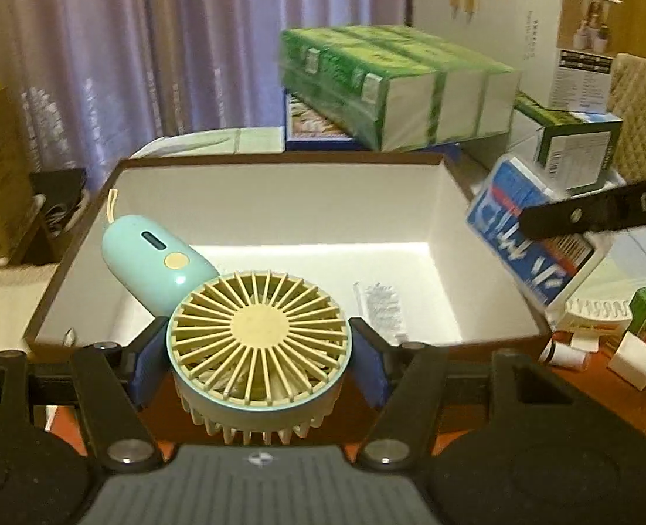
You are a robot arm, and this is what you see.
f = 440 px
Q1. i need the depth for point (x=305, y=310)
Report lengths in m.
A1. 0.14 meters

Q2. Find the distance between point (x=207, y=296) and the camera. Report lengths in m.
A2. 0.14 meters

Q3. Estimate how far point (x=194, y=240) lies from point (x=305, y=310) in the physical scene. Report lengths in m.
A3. 0.36 meters

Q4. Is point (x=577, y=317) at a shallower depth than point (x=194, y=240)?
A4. yes

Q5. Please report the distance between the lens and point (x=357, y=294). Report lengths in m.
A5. 0.44 meters

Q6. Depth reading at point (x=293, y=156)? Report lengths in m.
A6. 0.43 meters

